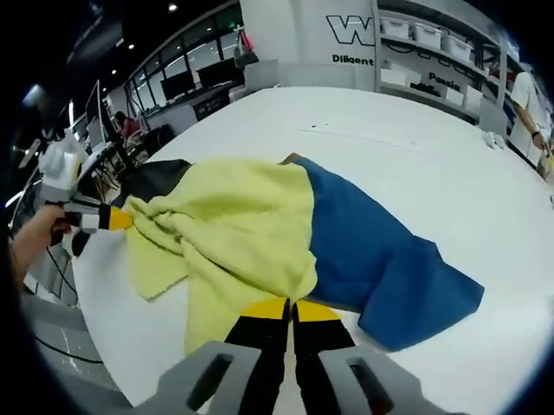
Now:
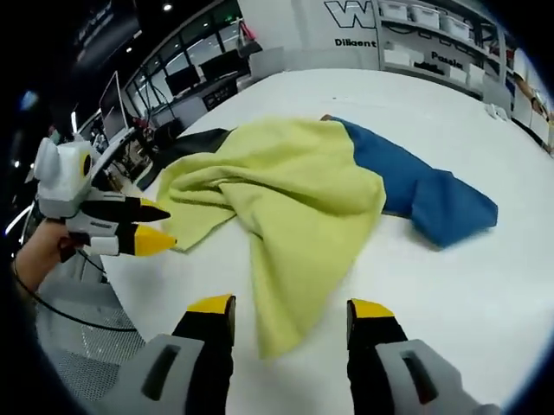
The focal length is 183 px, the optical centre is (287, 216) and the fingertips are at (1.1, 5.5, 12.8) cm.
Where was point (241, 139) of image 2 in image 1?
[196, 181]
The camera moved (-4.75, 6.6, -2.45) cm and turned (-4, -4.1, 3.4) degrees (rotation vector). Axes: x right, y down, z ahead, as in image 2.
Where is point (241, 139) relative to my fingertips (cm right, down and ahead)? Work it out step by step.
In image 1: (196, 181)
Lens distortion: too large to triangulate
Estimated depth ≈ 28.3 cm
Right of the camera ≈ -7.7 cm
Down from the camera ≈ -13.1 cm
From the fingertips = (right, down, depth) - fingertips = (-7.7, -13.1, 28.3) - (1.1, 5.5, 12.8) = (-8.8, -18.6, 15.5) cm
If I closed now, would that point be between the fingertips? no
